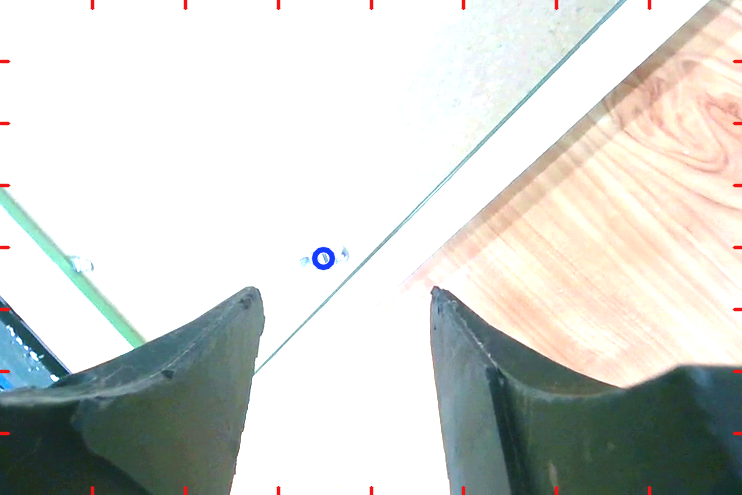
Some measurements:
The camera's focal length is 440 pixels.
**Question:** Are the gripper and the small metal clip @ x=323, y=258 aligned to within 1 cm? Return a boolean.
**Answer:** False

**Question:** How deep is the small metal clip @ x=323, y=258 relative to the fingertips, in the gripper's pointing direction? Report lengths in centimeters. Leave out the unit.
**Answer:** 3.9

